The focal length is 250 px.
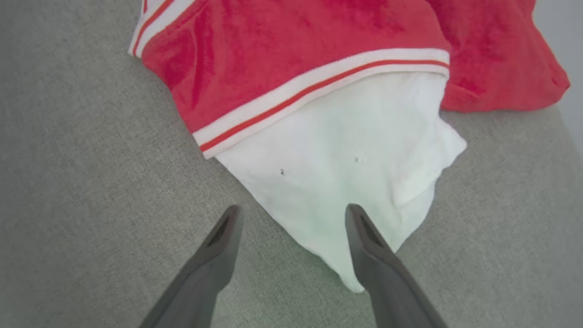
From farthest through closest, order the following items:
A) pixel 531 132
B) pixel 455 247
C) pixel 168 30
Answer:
pixel 531 132 > pixel 455 247 > pixel 168 30

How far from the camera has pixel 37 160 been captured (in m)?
0.145

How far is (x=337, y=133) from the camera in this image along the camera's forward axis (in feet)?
0.498

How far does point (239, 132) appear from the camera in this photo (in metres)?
0.143

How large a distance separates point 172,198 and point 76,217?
0.059 meters

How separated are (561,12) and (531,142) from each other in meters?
0.239

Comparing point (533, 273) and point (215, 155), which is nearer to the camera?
point (215, 155)

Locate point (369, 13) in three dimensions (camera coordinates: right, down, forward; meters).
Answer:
(0.046, -0.088, 0.148)

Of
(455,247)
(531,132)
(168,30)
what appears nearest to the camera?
(168,30)

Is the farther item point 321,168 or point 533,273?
point 533,273

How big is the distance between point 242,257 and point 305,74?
0.116m

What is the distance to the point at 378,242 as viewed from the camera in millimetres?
83

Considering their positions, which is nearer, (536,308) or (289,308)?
(289,308)

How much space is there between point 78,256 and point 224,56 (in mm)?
147

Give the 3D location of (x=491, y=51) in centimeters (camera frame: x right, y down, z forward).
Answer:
(13.4, -7.6, 16.8)

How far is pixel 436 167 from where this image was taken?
0.499 feet

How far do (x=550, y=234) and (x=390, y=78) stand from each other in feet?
0.642

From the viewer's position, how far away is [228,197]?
6.09 inches

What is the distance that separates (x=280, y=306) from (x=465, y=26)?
216 mm

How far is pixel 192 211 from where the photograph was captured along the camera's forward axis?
15.2 centimetres

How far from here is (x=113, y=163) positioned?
5.82 inches

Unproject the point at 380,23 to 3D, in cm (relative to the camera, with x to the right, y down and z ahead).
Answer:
(5.2, -8.2, 14.8)

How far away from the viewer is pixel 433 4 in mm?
165
